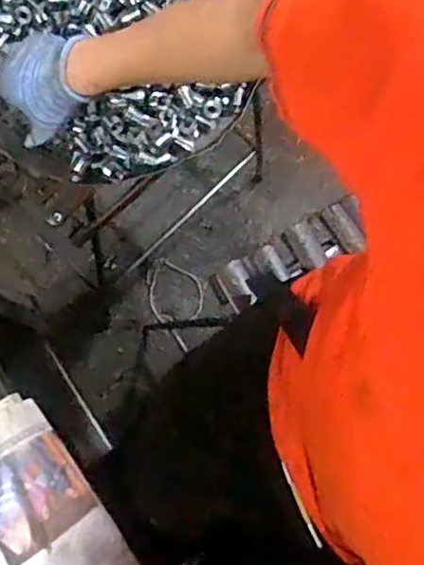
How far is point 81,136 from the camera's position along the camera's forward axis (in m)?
0.674

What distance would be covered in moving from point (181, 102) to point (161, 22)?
213 mm

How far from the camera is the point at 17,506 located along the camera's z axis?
0.573m

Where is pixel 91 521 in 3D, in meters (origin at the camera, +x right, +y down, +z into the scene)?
(-0.110, 0.214, 0.600)

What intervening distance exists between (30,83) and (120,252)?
2.595ft

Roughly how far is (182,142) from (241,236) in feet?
2.314

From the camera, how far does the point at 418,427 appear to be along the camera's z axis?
30.5cm

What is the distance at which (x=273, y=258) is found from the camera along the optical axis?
0.772 m

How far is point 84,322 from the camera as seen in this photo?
134.3 centimetres

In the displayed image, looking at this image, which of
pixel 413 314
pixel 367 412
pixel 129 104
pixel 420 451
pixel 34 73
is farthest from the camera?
pixel 129 104

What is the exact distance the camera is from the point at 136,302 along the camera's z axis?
1.372m

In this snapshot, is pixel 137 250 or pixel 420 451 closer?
pixel 420 451

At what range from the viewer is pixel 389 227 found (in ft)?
0.914

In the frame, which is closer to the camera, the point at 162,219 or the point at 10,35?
the point at 10,35

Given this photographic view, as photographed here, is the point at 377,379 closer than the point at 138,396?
Yes

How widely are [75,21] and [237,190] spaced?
72.6 centimetres

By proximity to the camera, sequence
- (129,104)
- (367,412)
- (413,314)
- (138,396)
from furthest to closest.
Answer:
(138,396)
(129,104)
(367,412)
(413,314)

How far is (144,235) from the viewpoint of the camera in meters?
1.378

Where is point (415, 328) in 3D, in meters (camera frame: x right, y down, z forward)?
(0.089, 0.019, 0.280)

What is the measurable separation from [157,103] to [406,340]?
469 mm

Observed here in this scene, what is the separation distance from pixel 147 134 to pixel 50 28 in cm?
17.2

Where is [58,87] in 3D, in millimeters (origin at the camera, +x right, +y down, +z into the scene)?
(-145, -183, 573)

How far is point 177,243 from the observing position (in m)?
1.388
